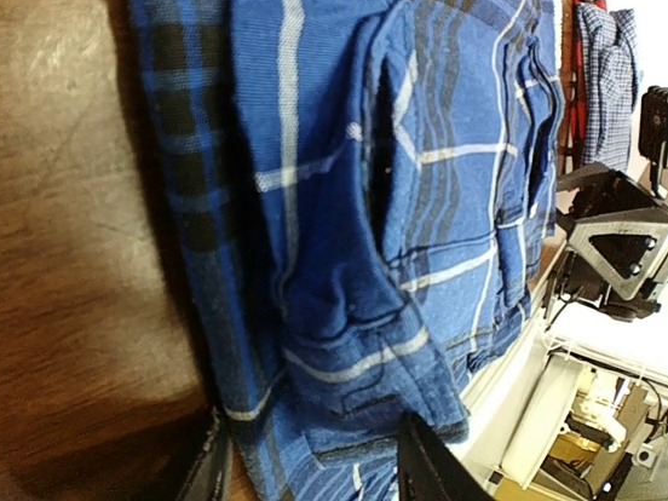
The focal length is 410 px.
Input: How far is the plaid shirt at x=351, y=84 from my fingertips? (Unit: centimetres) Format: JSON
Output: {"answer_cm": 8.2}
